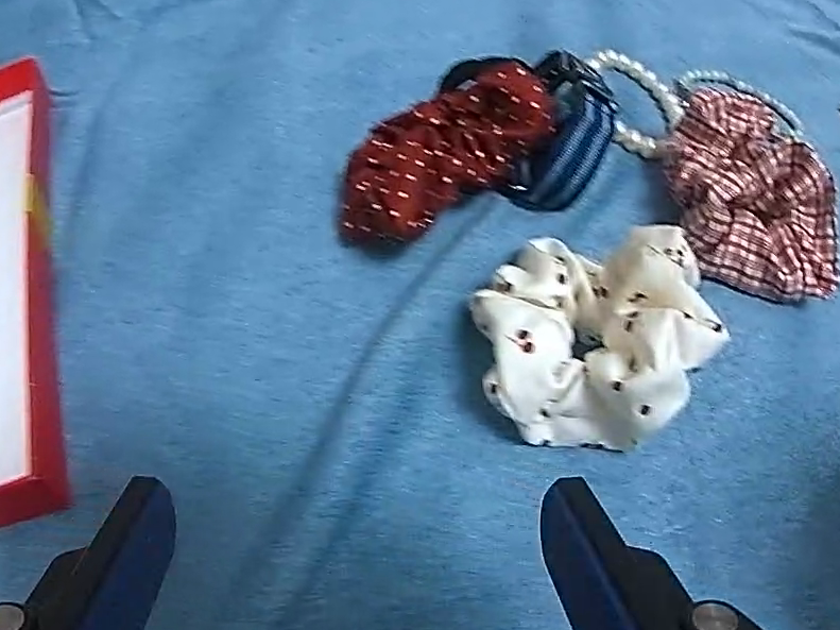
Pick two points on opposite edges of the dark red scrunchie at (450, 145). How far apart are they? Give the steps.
Real span ≈ 9.6 cm
Edge pixels: (340, 216), (544, 85)
Apparent span = √((544 - 340)² + (216 - 85)²) = 242 px
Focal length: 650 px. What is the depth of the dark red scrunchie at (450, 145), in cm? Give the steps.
Distance from the camera = focal length × real span / apparent span = 650 × 9.6 / 242 = 25.8 cm
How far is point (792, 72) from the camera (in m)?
0.310
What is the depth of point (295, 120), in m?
0.303
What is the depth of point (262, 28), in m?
0.355
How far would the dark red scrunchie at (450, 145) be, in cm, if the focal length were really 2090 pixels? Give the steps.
Distance from the camera = focal length × real span / apparent span = 2090 × 9.6 / 242 = 82.9 cm
